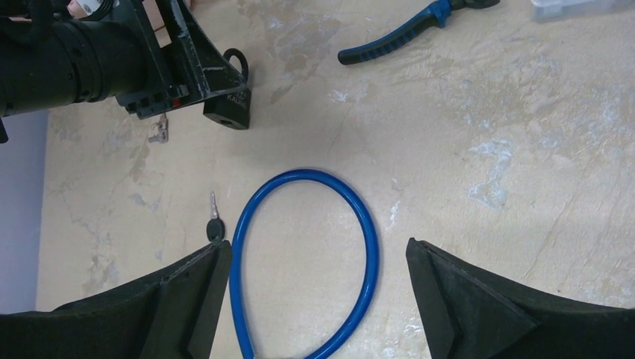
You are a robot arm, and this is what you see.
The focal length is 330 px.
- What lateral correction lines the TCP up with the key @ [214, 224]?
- left 12.9 cm
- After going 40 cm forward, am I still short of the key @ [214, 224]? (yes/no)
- no
